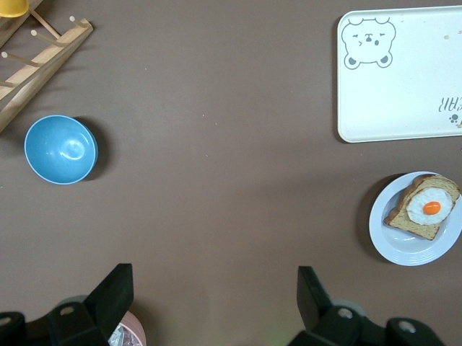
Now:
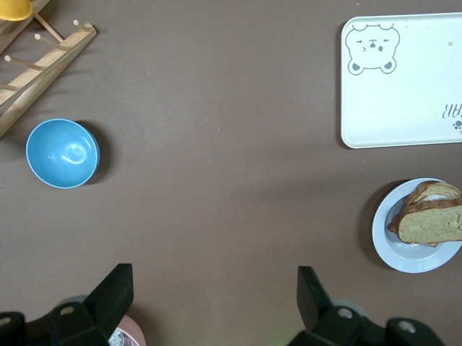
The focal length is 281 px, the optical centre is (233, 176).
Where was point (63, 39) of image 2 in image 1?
[60, 35]
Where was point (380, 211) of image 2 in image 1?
[377, 205]
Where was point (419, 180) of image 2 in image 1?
[415, 174]
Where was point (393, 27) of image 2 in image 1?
[389, 20]
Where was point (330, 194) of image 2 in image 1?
[327, 189]
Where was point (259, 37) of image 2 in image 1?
[255, 32]
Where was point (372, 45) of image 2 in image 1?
[368, 39]
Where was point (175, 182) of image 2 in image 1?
[172, 177]
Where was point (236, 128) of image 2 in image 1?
[233, 123]
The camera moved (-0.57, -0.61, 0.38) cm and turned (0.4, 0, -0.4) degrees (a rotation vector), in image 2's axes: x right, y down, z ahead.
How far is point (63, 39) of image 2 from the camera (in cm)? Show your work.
Match in image 1: (60, 35)
Lens distortion: small
Corrected for the turn = (60, 35) rotated by (-0.4, 0, 0.4) degrees = (62, 36)
Shift in y = 36 - 39 = -3 px, too small to triangulate
Depth ~ 55.2 cm
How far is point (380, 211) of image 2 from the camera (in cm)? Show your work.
Match in image 1: (377, 205)
Lens distortion: small
Corrected for the turn = (377, 205) rotated by (-0.4, 0, 0.4) degrees = (377, 208)
Shift in x = 377 - 380 = -3 px, too small to triangulate
Depth ~ 60.5 cm
